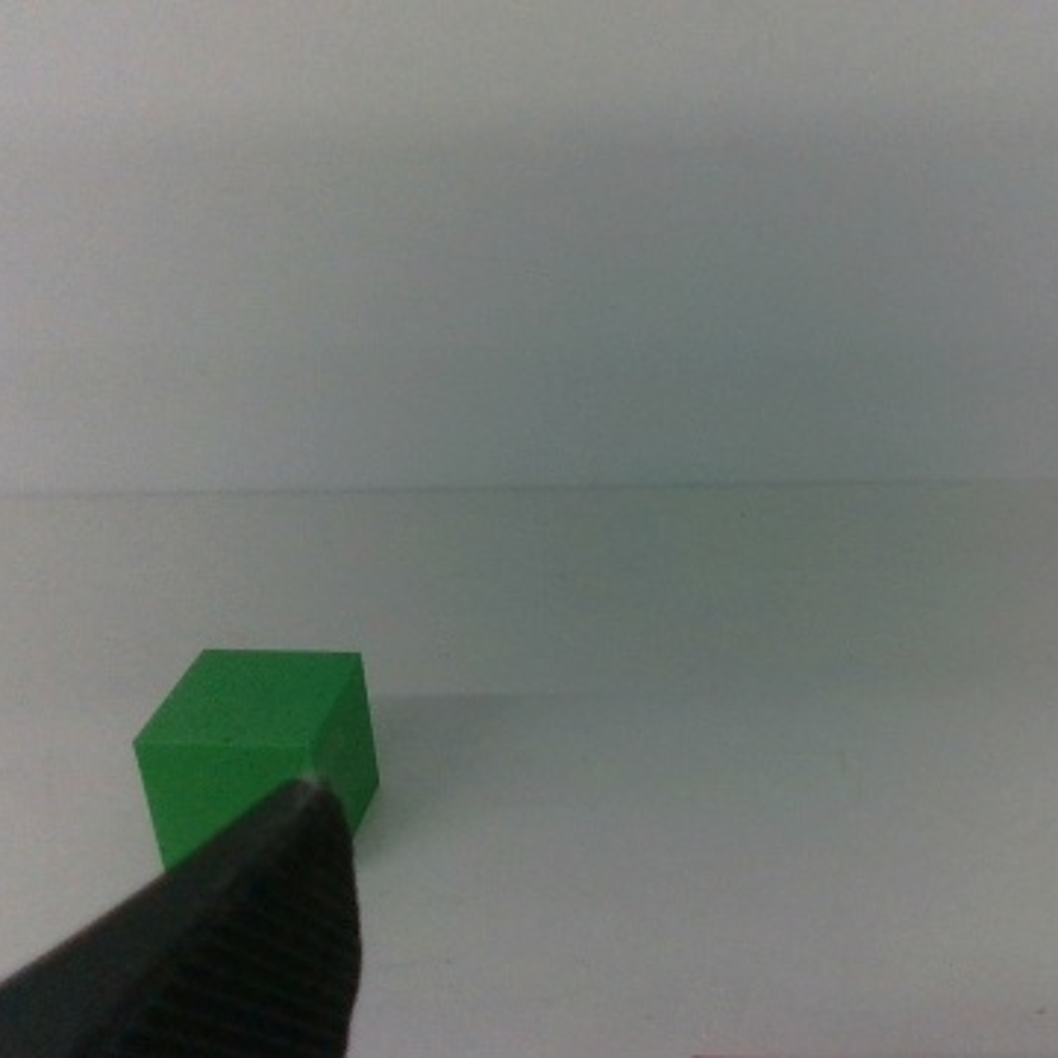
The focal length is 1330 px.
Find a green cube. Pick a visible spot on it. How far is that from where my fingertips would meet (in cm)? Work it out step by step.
Where the fingertips would meet: at (765, 880), depth ≈ 11.9 cm
Green cube: at (257, 724), depth ≈ 38.1 cm
Ahead = object depth - fingertip depth = 38.1 - 11.9 = 26.2 cm
Right of the fingertips ≈ -13.1 cm
Down from the fingertips ≈ 2.5 cm
Distance = sqrt(ahead^2 + right^2 + down^2) = sqrt(26.2^2 + (-13.1)^2 + 2.5^2) = 29.4 cm
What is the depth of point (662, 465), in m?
0.657
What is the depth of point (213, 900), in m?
0.091
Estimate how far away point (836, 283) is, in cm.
61.4
